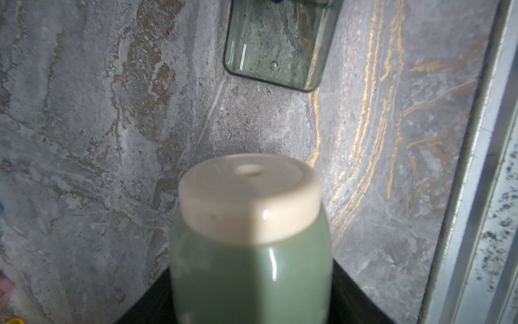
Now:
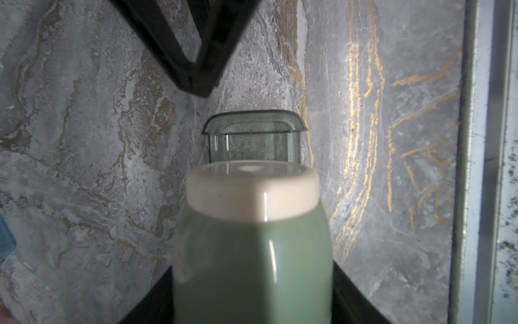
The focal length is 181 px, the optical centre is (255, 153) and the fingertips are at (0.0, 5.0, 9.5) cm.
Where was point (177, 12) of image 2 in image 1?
out of view
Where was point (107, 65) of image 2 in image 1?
[96, 18]
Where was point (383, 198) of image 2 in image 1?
[383, 185]
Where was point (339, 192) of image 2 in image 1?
[341, 177]
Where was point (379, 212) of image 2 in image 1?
[377, 199]
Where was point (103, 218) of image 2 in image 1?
[97, 188]
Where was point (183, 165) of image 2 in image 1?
[182, 139]
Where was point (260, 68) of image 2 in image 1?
[272, 38]
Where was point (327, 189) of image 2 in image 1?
[329, 173]
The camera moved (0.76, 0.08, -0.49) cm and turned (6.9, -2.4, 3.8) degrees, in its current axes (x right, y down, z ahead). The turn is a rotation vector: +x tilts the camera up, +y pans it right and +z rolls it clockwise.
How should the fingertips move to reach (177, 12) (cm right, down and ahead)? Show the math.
Same point in image 1: out of view, so can't triangulate
Depth by eye ≈ 11.9 cm
Right of the camera ≈ -5.1 cm
Down from the camera ≈ -8.6 cm
From the fingertips = (right, down, depth) - fingertips = (-5.1, -8.6, 11.9) - (0.0, 5.0, 9.5) = (-5.1, -13.6, 2.4) cm
If I closed now, would that point be between the fingertips? no
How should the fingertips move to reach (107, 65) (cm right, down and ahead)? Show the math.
Same point in image 1: (96, 18)
Lens distortion: small
Without the rotation = (96, 18) rotated by (-6.9, 2.4, -3.8) degrees = (113, 62)
Shift in x = 113 - 107 = 6 px, too small to triangulate
Depth by eye ≈ 12.8 cm
Right of the camera ≈ -10.5 cm
Down from the camera ≈ -5.8 cm
From the fingertips = (right, down, depth) - fingertips = (-10.5, -5.8, 12.8) - (0.0, 5.0, 9.5) = (-10.5, -10.8, 3.3) cm
If I closed now, would that point be between the fingertips? no
